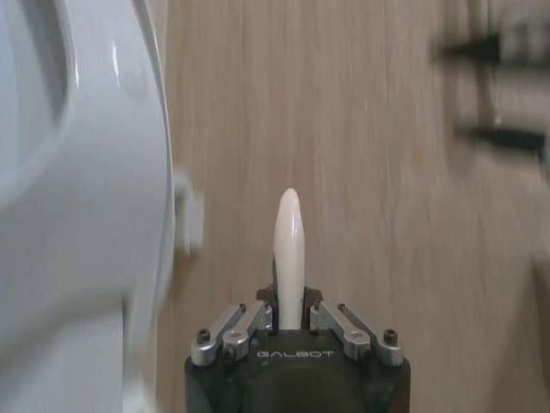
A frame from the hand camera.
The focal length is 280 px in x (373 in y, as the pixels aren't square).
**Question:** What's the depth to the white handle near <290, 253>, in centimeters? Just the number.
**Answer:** 18.1

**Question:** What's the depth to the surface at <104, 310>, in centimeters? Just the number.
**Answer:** 24.3

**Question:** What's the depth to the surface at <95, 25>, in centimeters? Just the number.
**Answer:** 23.9

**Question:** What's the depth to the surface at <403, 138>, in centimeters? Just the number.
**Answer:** 37.9

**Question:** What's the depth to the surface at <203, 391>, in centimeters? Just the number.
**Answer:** 11.1

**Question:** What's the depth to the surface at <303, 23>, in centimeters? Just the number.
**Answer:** 47.5

